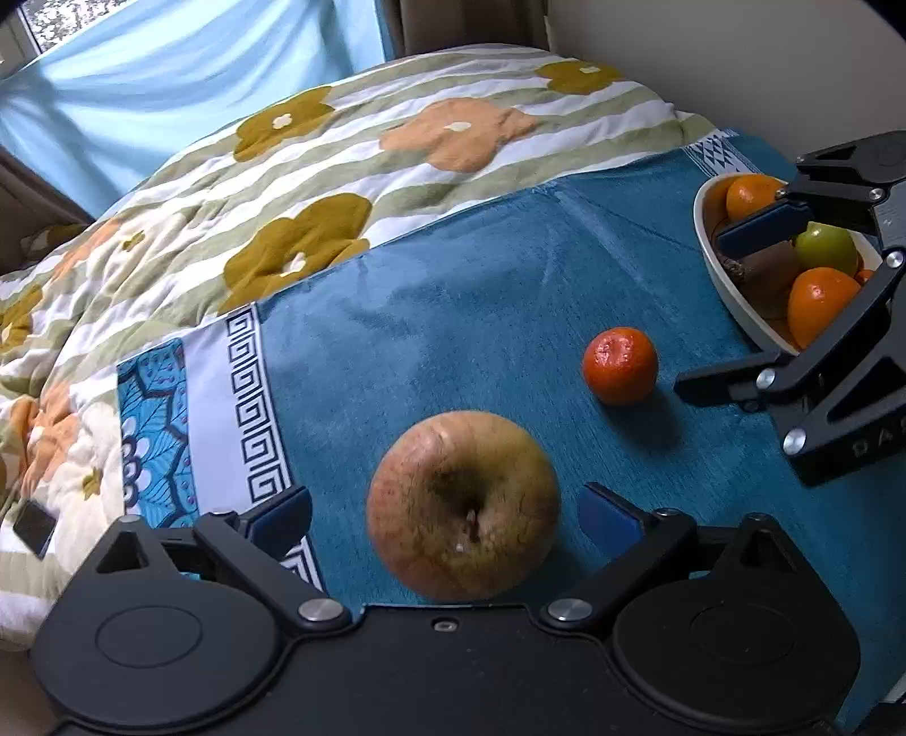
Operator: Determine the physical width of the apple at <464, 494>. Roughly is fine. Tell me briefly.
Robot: A grasp on the apple at <464, 494> requires a jaw opening of about 7 cm.
